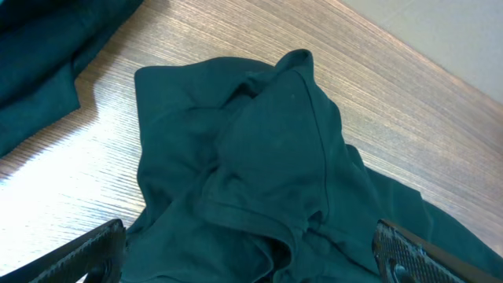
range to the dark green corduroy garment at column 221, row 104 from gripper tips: 17 centimeters
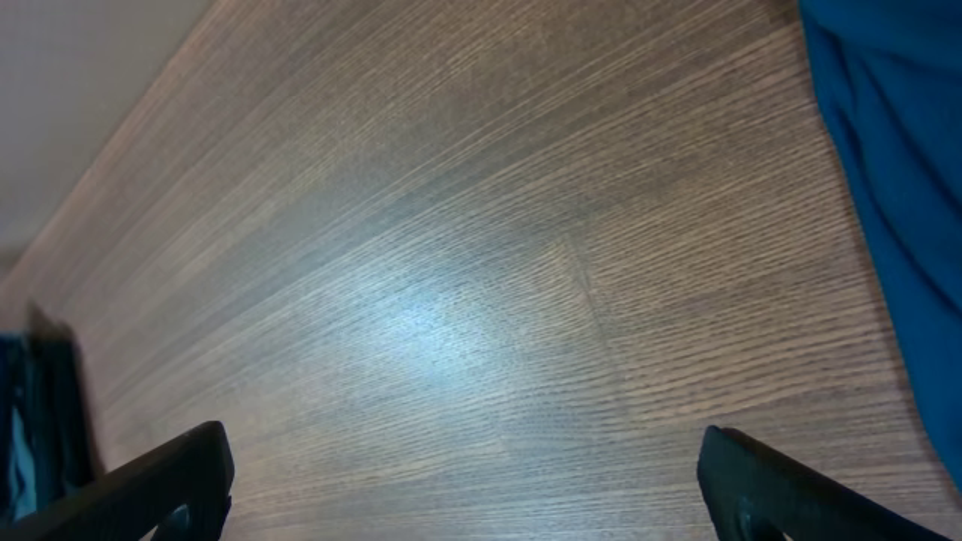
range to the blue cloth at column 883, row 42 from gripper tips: 19 centimeters
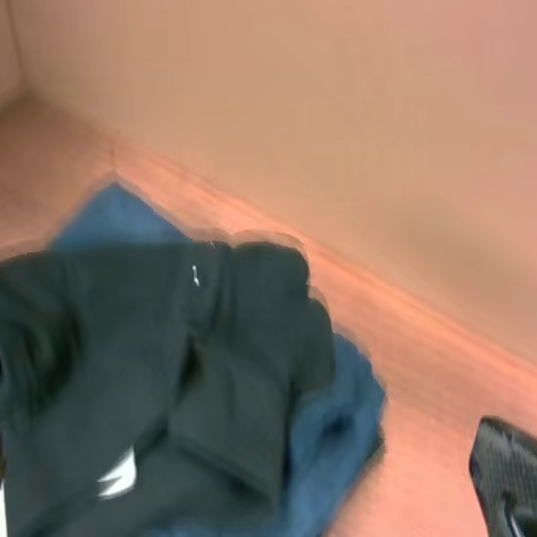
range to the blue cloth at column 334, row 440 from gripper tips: 26 centimeters
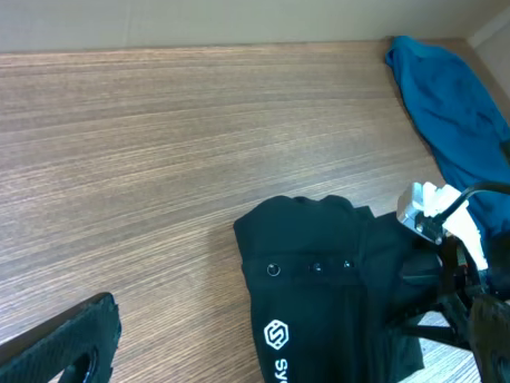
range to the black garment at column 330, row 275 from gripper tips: 26 centimeters
